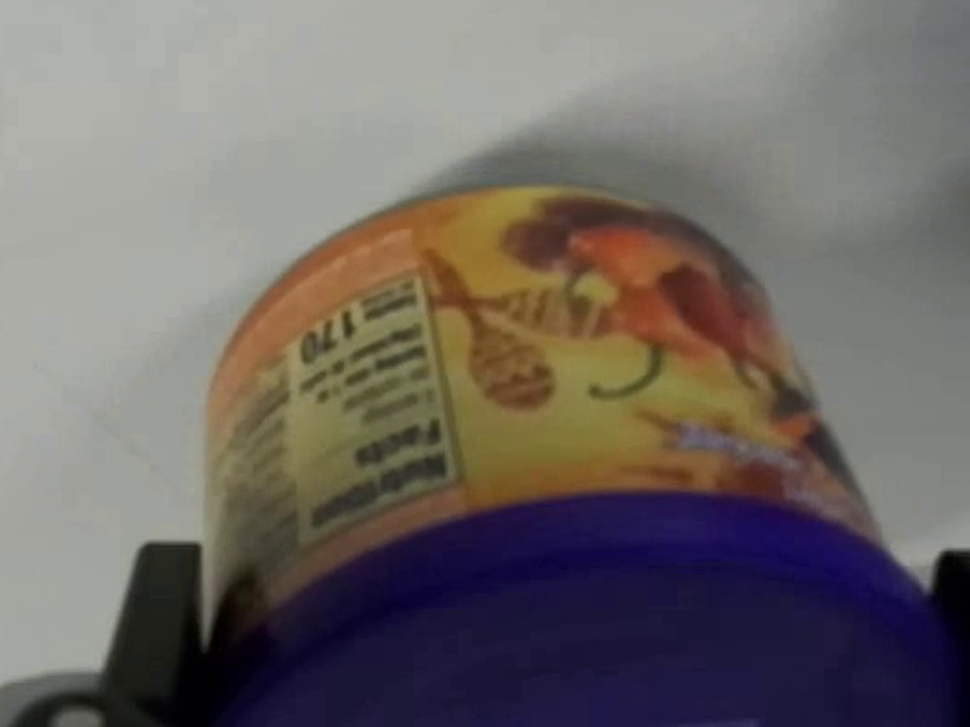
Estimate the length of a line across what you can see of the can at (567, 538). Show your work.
Physical size ~ 7.2 cm
Edge pixels: (208, 544), (877, 533)
Size in pixels = sqrt((877 - 208)**2 + (544 - 533)**2) = 669 px
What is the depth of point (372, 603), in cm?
13.0
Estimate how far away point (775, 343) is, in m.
0.162
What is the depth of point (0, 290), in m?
0.212
